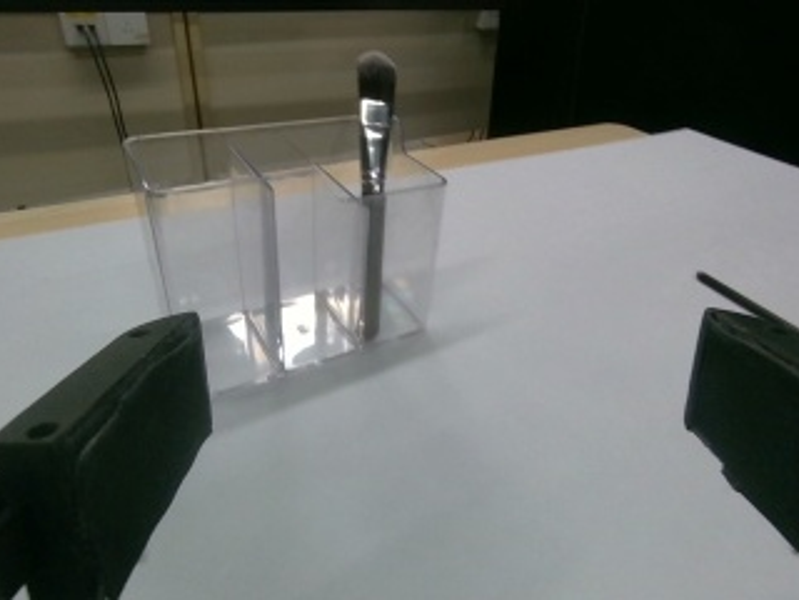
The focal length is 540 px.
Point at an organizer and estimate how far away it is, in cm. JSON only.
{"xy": [248, 191], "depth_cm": 19.9}
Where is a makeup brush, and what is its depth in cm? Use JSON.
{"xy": [378, 76], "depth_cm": 26.4}
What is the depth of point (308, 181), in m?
0.210
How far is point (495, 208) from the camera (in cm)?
43.2
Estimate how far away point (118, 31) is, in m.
1.186
